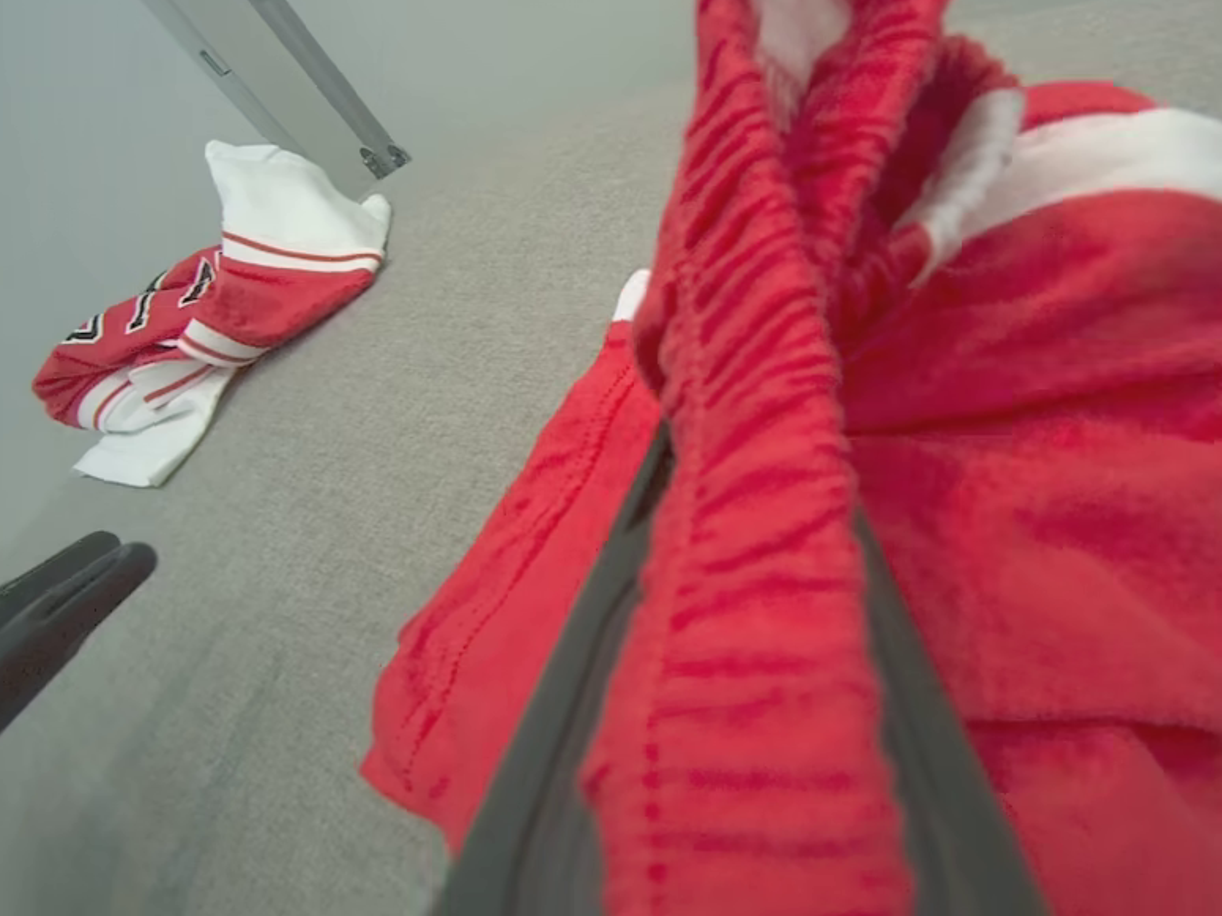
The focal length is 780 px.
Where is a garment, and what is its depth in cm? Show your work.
Pixel: (137, 372)
Opposite edges: (92, 474), (320, 173)
Size in pixels = sqrt((320 - 92)**2 + (474 - 173)**2) = 378 px
Physical size ~ 21.3 cm
Distance = focal length * physical size / size in pixels = 780 * 21.3 / 378 = 44.0 cm
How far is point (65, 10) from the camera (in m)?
0.864
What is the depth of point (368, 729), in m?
0.210
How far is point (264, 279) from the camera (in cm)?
42.2
